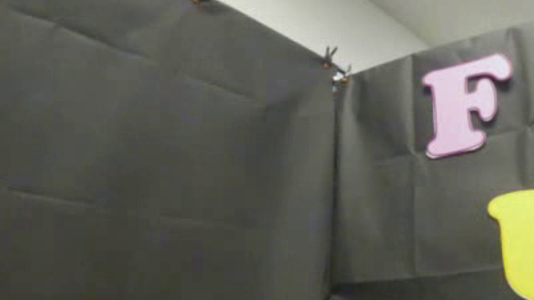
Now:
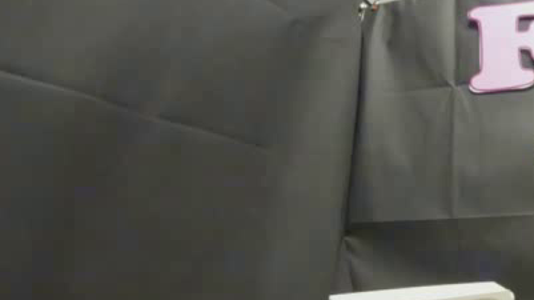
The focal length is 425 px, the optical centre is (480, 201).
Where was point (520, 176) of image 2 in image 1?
[473, 235]
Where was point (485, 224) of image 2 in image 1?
[445, 281]
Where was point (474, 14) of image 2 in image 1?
[428, 79]
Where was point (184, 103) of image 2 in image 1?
[174, 199]
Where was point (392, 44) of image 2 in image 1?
[360, 116]
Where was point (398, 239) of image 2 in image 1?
[376, 296]
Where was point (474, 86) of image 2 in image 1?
[431, 151]
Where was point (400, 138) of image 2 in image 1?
[372, 204]
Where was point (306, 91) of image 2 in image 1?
[285, 170]
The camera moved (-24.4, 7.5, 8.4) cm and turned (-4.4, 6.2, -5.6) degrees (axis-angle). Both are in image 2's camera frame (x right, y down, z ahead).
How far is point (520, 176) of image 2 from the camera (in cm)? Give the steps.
Match in image 1: (473, 235)
Lens distortion: small
Corrected for the turn = (473, 235) rotated by (4.4, -6.2, 5.6) degrees = (425, 199)
Parallax in x = 425 - 520 = -95 px
Pixels from centre = 425 - 480 = -55 px
Depth = (focal length × move right - pixels from centre × move ahead) / parallax = (425 × (-24.4) - (-55) × 8.4) / (-95) = (-10370 - (-462)) / (-95) = -9908 / (-95) = 104.3 cm
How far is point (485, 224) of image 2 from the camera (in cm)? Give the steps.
Match in image 1: (445, 281)
Lens distortion: too large to triangulate
Estimated depth ≈ 103.2 cm
